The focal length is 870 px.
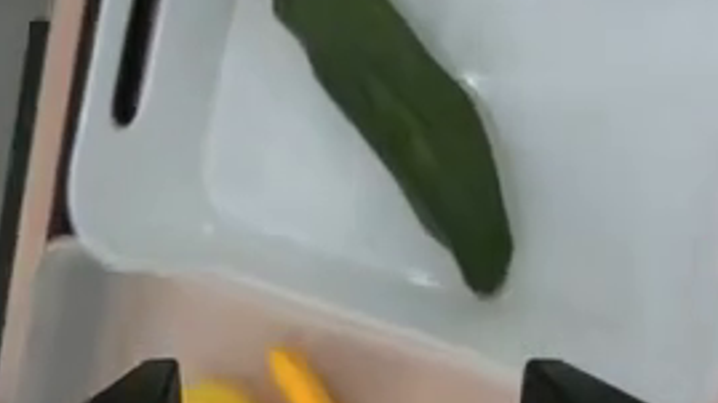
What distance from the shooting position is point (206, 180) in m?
0.334

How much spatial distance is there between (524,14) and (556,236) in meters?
0.076

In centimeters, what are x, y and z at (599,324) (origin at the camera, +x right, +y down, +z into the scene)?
(8.2, 4.3, 30.6)

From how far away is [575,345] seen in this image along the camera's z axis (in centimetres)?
29.2

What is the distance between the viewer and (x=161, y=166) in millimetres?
306

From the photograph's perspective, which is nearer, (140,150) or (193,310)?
(140,150)

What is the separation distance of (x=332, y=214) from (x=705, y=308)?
135 millimetres

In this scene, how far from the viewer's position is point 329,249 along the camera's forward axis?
12.90 inches

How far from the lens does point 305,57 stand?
1.066 ft

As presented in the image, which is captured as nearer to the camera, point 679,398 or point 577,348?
point 679,398

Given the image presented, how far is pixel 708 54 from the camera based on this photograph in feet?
0.955

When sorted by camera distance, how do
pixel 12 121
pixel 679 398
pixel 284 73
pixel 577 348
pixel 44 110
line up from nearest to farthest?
pixel 679 398 → pixel 577 348 → pixel 284 73 → pixel 44 110 → pixel 12 121

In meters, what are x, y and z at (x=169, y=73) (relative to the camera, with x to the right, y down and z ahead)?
(-0.066, -0.044, 0.298)

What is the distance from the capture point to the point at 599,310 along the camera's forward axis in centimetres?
30.6

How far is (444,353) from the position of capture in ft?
0.872

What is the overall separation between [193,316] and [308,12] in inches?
5.28

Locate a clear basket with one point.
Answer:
(481, 364)

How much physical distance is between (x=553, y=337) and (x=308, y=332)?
0.311 ft
